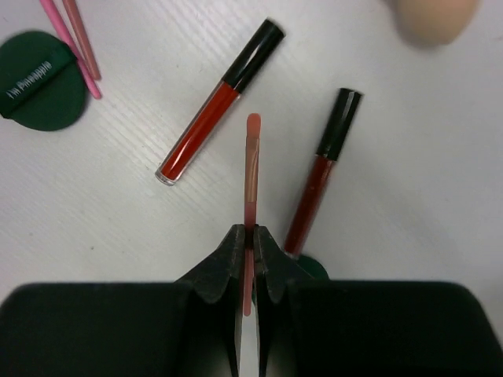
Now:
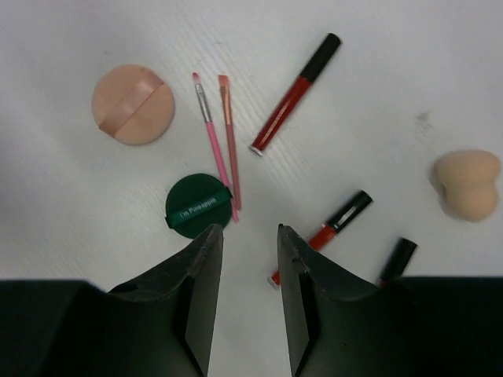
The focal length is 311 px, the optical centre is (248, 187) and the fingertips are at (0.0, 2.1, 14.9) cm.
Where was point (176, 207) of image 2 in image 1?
[6, 88]
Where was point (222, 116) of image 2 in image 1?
out of view
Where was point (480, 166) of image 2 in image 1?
out of view
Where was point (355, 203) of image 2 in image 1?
[259, 38]
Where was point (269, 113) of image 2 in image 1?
out of view
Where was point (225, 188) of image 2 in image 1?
[63, 45]
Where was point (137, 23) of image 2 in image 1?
out of view
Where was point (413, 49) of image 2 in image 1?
out of view
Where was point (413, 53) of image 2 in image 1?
out of view
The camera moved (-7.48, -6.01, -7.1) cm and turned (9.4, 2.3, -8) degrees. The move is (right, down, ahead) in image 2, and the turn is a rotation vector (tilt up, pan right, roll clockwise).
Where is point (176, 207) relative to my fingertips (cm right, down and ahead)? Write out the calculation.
In image 1: (6, 88)
Lens distortion: small
Corrected for the turn = (6, 88) rotated by (-9.4, -2.3, 8) degrees = (10, 107)
Disparity in x = 10 − 176 = -166 px
Pixels from centre = 10 − 248 = -238 px
Depth = (focal length × move right − pixels from centre × move ahead) / disparity = (311 × (-7.48) − (-238) × (-7.1)) / (-166) = (-2326.28 − 1689.8) / (-166) = -4016.08 / (-166) = 24.2 cm
Right of the camera = (x − centre x) × depth / focal length = (176 − 248) × 24.2 / 311 = -5.6 cm
Down from the camera = (y − centre y) × depth / focal length = (207 − 187) × 24.2 / 311 = 1.6 cm
Offset = (right, down, depth) − fingertips = (-5.6, 1.6, 24.2) − (0.0, 2.1, 14.9) = (-5.6, -0.5, 9.3) cm
Is that point where the fingertips would close? no
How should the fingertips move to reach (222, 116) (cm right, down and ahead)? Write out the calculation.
In image 1: out of view, so can't triangulate
Depth by eye ≈ 23.7 cm
Right of the camera = (x − centre x) × depth / focal length = (222 − 248) × 23.7 / 311 = -2.0 cm
Down from the camera = (y − centre y) × depth / focal length = (116 − 187) × 23.7 / 311 = -5.4 cm
Offset = (right, down, depth) − fingertips = (-2.0, -5.4, 23.7) − (0.0, 2.1, 14.9) = (-2.0, -7.5, 8.8) cm
Is that point where the fingertips would close? no
